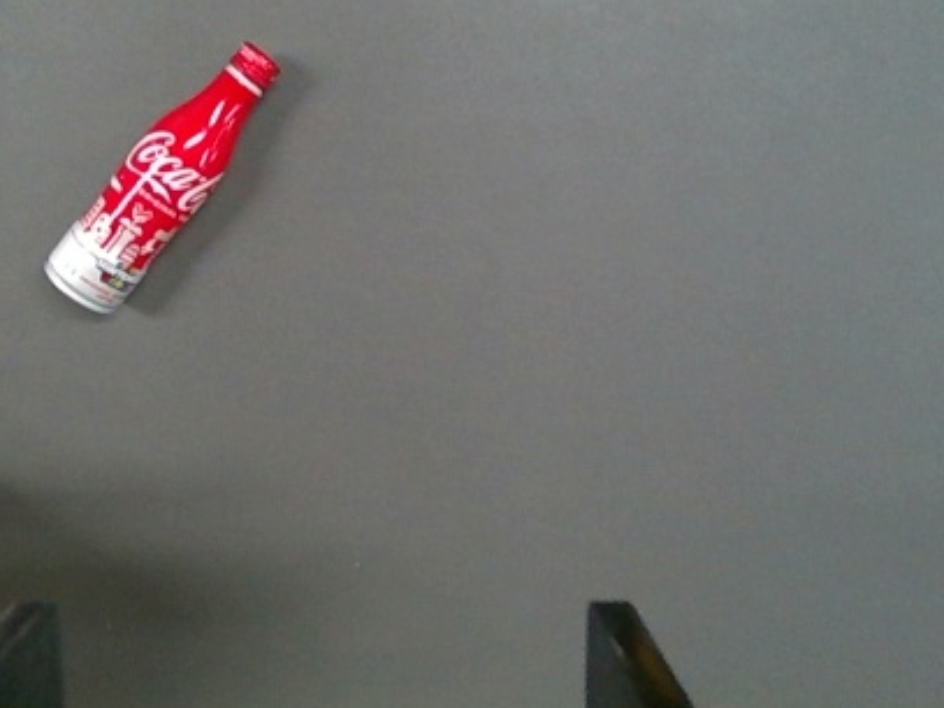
Hey, how wide's the bottle near (170,170) (cm)? Use a full sentence.
=> The breadth of the bottle near (170,170) is about 5.0 centimetres.
What's the span of the bottle near (170,170) along its longest direction (cm)? Use a full sentence.
=> The maximum extent of the bottle near (170,170) is roughly 18.8 centimetres.
The bottle near (170,170) — depth (cm)? Use a full sentence.
=> Measured from the camera, the bottle near (170,170) is 52.8 centimetres away.
